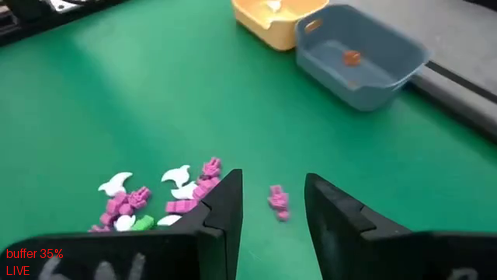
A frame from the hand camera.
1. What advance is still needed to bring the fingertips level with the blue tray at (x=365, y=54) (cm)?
27.2
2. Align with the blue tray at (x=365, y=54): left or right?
right
